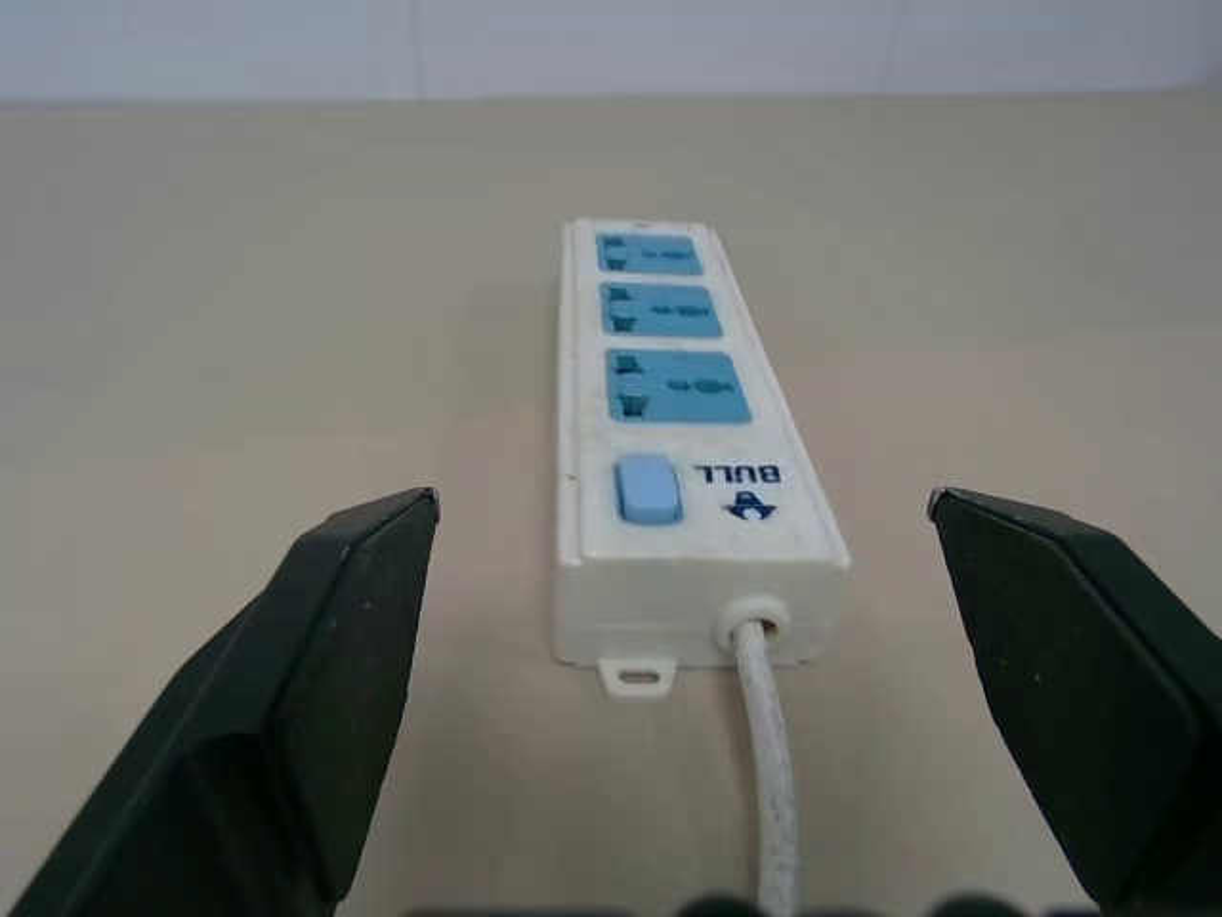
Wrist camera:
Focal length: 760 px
The blue rocker switch appears at a camera distance of 152 mm.
A gripper closing on the blue rocker switch needs an opening of about 12 mm.
